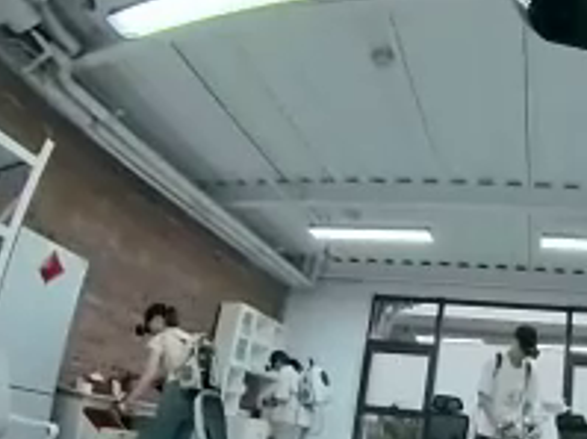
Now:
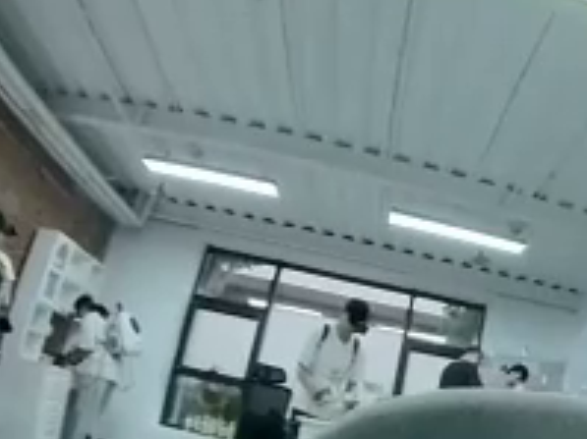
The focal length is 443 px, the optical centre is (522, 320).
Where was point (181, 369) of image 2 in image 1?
[364, 408]
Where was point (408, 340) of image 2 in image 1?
[570, 355]
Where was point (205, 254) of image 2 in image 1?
[372, 303]
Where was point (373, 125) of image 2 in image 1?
[511, 159]
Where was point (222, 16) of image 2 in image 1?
[353, 90]
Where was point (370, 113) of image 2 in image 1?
[506, 149]
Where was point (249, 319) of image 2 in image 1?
[420, 355]
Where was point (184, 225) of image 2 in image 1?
[350, 280]
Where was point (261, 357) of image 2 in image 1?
[436, 389]
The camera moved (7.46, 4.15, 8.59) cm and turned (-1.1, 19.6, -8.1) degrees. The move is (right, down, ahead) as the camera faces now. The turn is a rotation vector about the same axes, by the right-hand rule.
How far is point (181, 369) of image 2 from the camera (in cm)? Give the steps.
In image 1: (364, 408)
Lens distortion: too large to triangulate
Depth by eye ~ 404.8 cm
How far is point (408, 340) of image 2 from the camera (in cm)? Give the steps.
In image 1: (570, 355)
Lens distortion: small
Corrected for the turn = (570, 355) rotated by (1.1, -19.6, 8.1) degrees = (412, 343)
Shift in x = 412 - 408 = 4 px, too small to triangulate
Depth by eye ~ 488.1 cm
